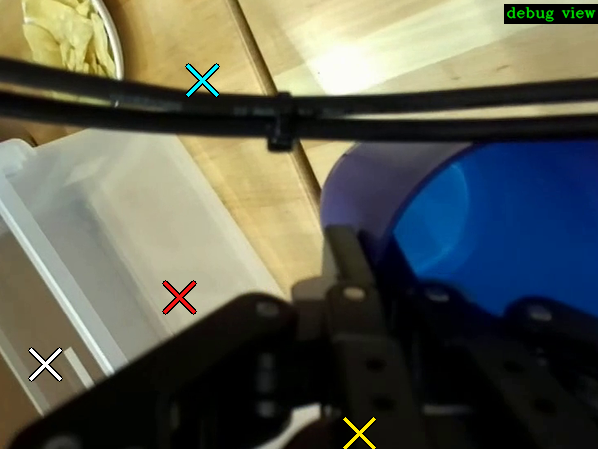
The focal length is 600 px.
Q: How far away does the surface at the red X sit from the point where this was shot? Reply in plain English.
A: I'd say 601 millimeters.
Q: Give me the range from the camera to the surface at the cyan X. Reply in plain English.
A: It's 436 millimeters away.
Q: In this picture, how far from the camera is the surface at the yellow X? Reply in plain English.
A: 80 millimeters or so.
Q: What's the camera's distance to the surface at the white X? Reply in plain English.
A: 587 millimeters from the camera.
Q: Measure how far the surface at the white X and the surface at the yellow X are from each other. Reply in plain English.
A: Roughly 581 millimeters.
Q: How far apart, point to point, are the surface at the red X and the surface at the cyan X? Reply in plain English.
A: Best guess: 249 millimeters.
